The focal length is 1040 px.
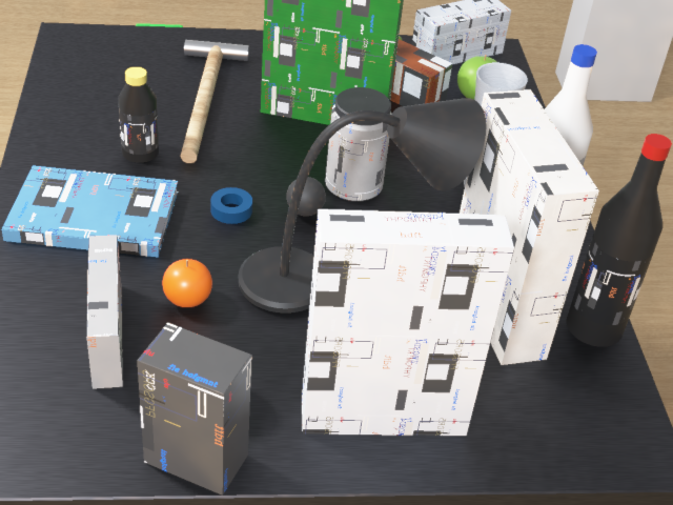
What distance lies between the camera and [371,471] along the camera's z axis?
1178 mm

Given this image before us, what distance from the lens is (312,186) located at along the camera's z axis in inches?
58.13

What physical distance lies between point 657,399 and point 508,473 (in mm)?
240

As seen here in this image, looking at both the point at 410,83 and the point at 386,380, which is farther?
the point at 410,83

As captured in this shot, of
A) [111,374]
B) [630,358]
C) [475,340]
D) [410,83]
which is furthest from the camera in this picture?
[410,83]

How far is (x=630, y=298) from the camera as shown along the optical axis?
4.286ft

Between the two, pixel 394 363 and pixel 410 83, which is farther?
pixel 410 83

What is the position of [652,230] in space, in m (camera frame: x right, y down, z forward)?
(0.376, -0.026, 1.237)

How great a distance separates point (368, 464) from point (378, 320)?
195 millimetres

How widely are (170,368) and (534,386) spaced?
19.13 inches

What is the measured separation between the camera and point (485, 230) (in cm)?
104.7

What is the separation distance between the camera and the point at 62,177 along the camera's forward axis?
1501 millimetres

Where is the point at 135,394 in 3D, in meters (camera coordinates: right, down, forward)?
(-0.240, 0.168, 1.236)

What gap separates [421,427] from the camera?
121.3cm

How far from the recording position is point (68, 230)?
4.640 ft

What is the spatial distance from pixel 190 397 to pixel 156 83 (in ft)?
2.715

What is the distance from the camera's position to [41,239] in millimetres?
1413
